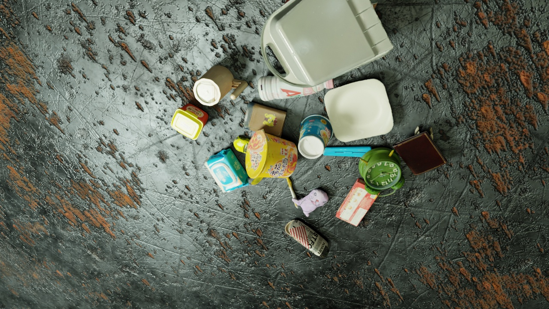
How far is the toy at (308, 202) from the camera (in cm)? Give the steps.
Endpoints: (302, 211), (326, 193)
Actual size: about 9.3 cm
Size in pixels = sqrt((326 - 302)^2 + (211 - 193)^2) = 30 px
Focal length: about 390 px
Depth = focal length * actual size / size in pixels = 390 * 9.3 / 30 = 120.9 cm
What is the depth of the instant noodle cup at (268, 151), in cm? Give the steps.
Endpoints: (245, 153), (298, 153)
Actual size: about 15.0 cm
Size in pixels = 298 - 245 = 53 px
Depth = focal length * actual size / size in pixels = 390 * 15.0 / 53 = 110.4 cm
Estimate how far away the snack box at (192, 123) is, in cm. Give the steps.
Endpoints: (174, 112), (202, 128)
Actual size: about 9.6 cm
Size in pixels = sqrt((202 - 174)^2 + (128 - 112)^2) = 32 px
Depth = focal length * actual size / size in pixels = 390 * 9.6 / 32 = 117.0 cm
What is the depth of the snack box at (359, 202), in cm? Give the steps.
Endpoints: (363, 181), (339, 218)
Actual size: about 13.8 cm
Size in pixels = sqrt((363 - 339)^2 + (218 - 181)^2) = 44 px
Depth = focal length * actual size / size in pixels = 390 * 13.8 / 44 = 122.3 cm
